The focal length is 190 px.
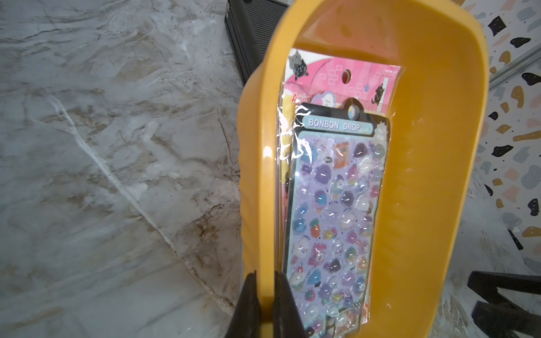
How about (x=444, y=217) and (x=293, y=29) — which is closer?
(x=293, y=29)

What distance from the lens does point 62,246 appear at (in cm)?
15.8

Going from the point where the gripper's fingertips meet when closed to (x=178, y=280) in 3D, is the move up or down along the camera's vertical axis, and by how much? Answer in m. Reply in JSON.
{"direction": "down", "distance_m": 0.043}

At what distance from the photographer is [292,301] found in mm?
74

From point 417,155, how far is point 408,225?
53mm

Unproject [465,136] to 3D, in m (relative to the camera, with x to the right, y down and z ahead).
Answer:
(0.129, -0.024, 0.124)

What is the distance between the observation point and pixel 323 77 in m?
0.118

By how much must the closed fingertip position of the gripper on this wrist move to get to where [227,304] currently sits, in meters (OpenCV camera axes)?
(-0.039, 0.069, 0.094)

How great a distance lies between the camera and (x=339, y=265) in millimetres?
148

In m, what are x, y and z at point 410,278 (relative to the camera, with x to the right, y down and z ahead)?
(0.118, 0.080, 0.157)

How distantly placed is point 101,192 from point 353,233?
0.233 meters

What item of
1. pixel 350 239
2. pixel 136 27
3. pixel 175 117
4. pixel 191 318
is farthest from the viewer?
pixel 136 27

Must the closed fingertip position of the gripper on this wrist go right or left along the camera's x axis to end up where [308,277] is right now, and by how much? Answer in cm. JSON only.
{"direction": "right", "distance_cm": 2.9}

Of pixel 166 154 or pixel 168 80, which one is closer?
pixel 166 154

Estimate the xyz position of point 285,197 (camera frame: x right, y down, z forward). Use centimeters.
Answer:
(1.1, 1.2, 11.8)

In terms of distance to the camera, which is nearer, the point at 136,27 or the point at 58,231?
the point at 58,231

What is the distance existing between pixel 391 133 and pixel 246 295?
149 millimetres

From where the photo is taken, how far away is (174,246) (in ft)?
0.623

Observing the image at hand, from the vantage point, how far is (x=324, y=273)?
142 millimetres

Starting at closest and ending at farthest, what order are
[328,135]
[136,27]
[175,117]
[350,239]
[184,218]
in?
[328,135]
[350,239]
[184,218]
[175,117]
[136,27]

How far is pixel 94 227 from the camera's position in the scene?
0.171m

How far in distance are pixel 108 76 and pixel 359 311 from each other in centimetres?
36.1

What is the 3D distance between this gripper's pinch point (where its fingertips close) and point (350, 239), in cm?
8.5

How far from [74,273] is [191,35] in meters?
0.337

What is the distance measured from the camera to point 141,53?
264 mm

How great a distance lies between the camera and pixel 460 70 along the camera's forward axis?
0.397 feet

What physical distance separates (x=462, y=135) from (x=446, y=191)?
0.036 meters
